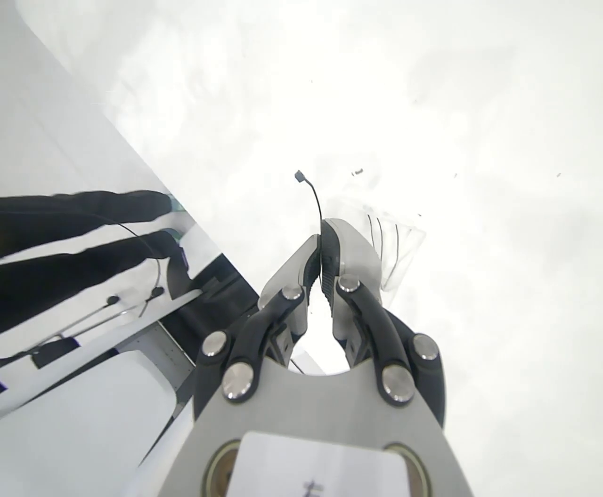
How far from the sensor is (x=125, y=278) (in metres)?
1.33

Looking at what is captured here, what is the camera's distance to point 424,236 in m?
0.22

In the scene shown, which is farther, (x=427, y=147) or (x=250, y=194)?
(x=250, y=194)

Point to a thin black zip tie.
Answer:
[299,176]

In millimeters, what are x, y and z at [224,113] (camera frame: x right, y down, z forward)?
(-109, -136, 240)

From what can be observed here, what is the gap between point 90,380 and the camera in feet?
1.03

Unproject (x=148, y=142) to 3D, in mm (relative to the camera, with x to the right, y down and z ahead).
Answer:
(-226, -118, 277)

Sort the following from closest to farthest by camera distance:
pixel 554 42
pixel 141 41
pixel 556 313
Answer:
pixel 554 42 < pixel 556 313 < pixel 141 41

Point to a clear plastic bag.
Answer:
(401, 245)

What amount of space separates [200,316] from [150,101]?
629 millimetres

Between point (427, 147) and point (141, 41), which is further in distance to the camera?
point (141, 41)

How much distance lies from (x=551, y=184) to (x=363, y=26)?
21.3 centimetres

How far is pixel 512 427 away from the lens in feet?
0.81

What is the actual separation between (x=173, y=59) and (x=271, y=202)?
0.637 feet

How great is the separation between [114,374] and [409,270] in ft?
1.57

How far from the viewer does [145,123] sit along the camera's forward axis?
27.0 cm

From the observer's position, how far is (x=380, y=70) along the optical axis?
191 millimetres

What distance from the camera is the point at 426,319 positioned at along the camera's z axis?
24.0 centimetres

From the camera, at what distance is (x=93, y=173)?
1.27 metres
